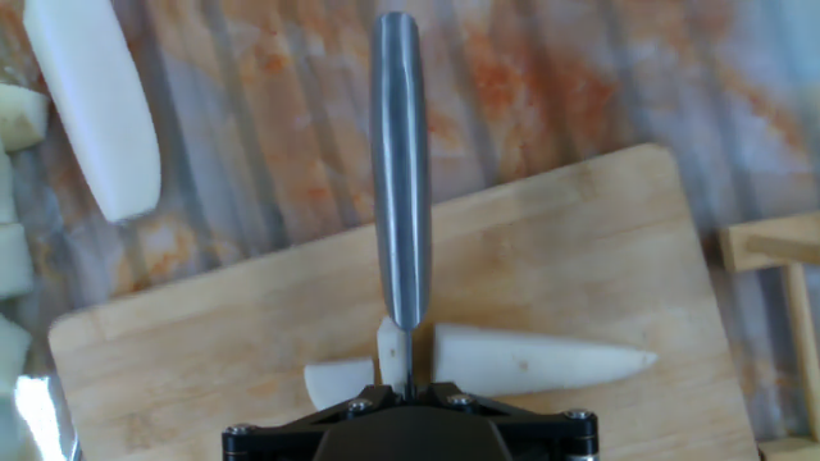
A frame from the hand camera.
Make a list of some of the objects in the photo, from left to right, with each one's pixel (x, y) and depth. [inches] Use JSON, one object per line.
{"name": "white radish piece", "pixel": [85, 60], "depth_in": 12.0}
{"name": "white radish piece", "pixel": [328, 384], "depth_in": 11.5}
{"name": "white radish piece", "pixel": [487, 363], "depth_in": 10.7}
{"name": "wooden cutting board", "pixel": [606, 249], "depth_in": 11.4}

